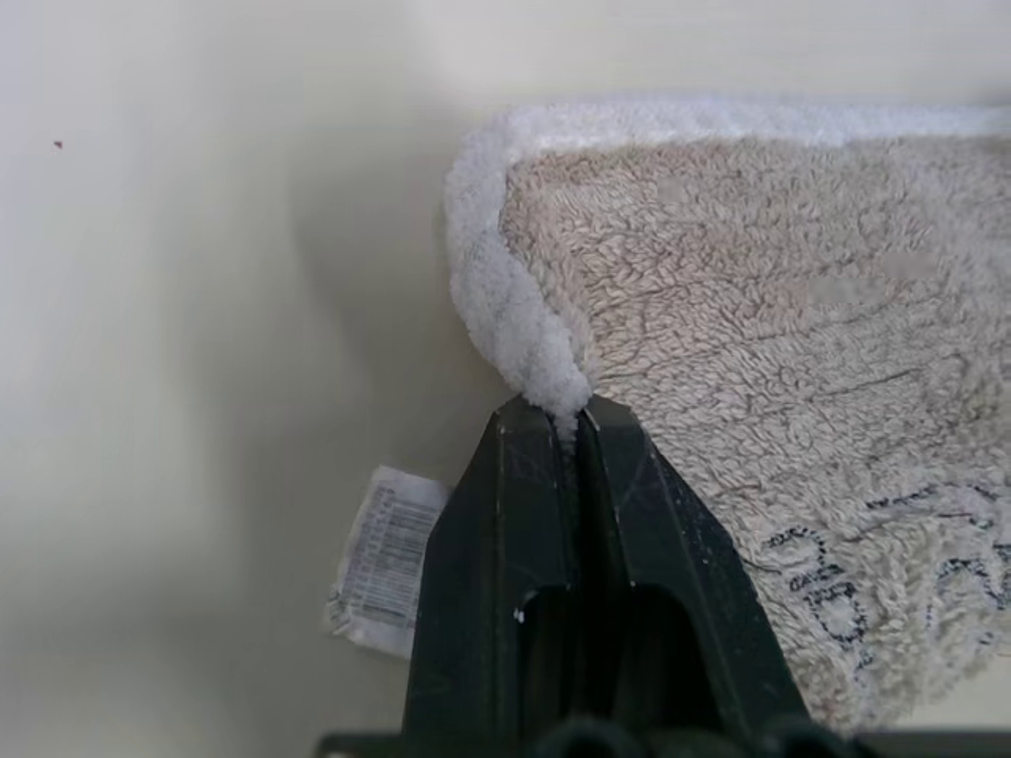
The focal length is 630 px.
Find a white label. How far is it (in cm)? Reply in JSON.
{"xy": [373, 596], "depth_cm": 8.9}
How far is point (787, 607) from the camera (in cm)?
8.5
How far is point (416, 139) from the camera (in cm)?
11.6
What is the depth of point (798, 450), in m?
0.098
